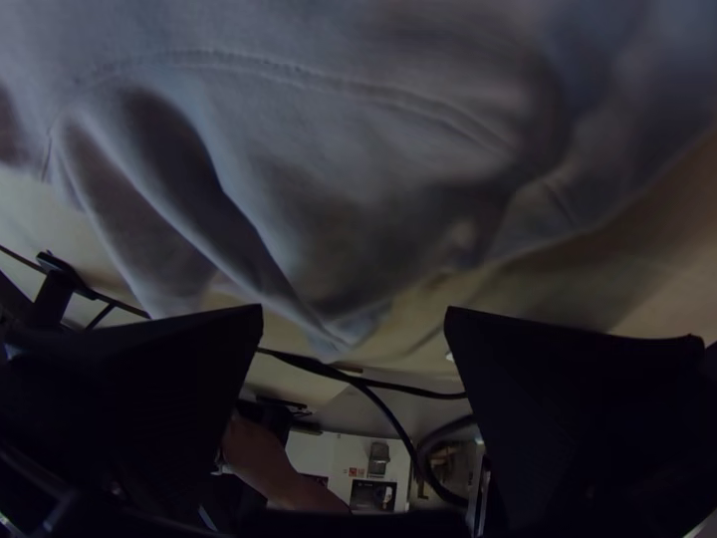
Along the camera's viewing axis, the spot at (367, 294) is 108mm out.
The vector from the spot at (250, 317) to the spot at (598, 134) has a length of 108mm.
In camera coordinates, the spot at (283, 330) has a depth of 200mm.
